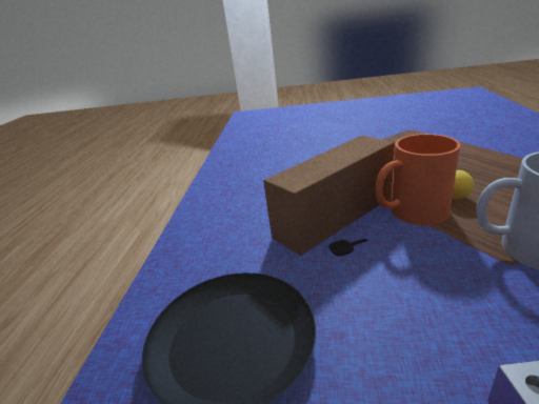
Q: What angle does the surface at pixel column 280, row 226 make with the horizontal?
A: approximately 90 deg
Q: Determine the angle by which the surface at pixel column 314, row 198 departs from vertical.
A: approximately 0 deg
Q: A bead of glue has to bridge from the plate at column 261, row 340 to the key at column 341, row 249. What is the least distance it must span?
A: approximately 8.8 cm
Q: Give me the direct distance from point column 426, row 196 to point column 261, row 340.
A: approximately 27.8 cm
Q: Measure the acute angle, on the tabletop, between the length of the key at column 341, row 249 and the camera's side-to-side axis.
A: approximately 18 deg
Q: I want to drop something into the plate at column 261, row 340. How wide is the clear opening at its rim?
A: approximately 16.2 cm
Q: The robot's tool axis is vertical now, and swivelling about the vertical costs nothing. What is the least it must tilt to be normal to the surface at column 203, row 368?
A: approximately 0 deg
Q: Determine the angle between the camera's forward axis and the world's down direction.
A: approximately 61 deg
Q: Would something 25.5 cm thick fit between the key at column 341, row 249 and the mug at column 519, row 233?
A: no
